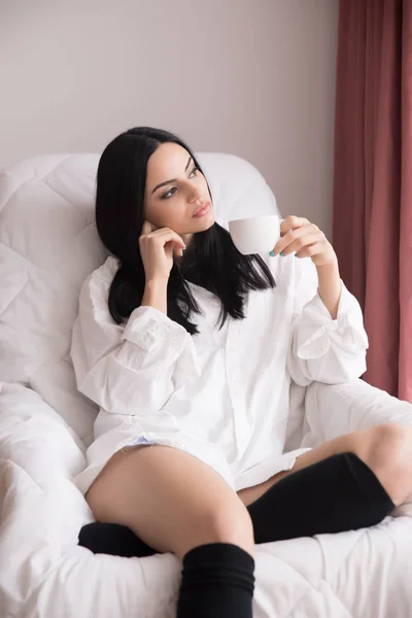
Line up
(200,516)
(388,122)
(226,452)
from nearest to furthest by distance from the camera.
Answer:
(200,516) → (226,452) → (388,122)

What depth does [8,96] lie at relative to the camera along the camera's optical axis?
225 centimetres

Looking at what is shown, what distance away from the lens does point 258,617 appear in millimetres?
1021

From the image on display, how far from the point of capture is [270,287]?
171cm

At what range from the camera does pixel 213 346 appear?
161 cm

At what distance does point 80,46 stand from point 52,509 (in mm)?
1593

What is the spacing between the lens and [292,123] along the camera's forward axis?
240cm

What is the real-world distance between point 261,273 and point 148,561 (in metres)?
0.83

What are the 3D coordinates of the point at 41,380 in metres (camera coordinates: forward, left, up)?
(1.59, 0.35, -0.15)

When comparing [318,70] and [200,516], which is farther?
[318,70]

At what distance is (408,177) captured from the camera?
6.15 feet

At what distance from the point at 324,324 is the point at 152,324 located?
385mm

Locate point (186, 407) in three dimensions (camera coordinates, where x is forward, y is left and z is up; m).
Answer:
(1.49, 0.04, -0.20)

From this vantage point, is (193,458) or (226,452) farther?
(226,452)

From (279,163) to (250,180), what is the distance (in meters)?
0.50

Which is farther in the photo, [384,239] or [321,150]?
[321,150]

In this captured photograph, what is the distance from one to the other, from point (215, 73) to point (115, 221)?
0.93 m

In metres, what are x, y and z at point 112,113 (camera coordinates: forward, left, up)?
(2.31, 0.29, 0.61)

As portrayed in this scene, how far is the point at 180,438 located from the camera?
1377mm

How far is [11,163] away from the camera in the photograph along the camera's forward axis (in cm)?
228

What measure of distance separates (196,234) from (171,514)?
75 centimetres

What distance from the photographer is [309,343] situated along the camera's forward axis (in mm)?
1578

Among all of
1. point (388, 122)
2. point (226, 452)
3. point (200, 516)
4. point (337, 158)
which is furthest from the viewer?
point (337, 158)
